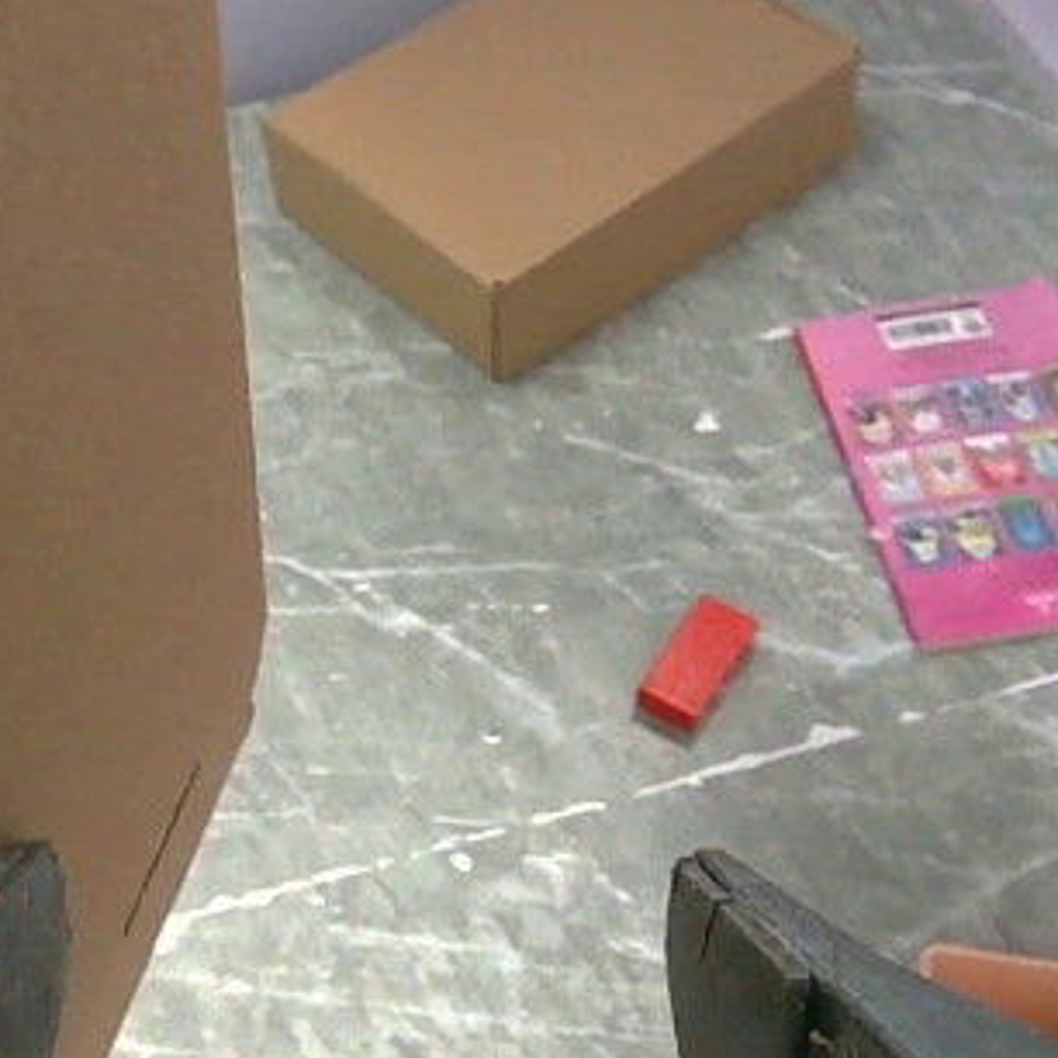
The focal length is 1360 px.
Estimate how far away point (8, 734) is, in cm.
14.7
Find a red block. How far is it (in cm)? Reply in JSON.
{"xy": [696, 662], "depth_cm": 57.9}
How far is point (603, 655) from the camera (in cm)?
59.9
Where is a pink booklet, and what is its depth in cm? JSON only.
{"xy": [1021, 516], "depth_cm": 61.6}
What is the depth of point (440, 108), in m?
0.703
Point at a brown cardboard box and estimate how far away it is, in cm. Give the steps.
Position in the image: (544, 153)
Edge pixels: (357, 266), (780, 4)
Apparent span = √((780 − 357)² + (266 − 4)²) = 498 px
Actual span ≈ 27.2 cm
Depth = focal length × actual span ÷ apparent span = 1360 × 27.2 ÷ 498 = 74.3 cm
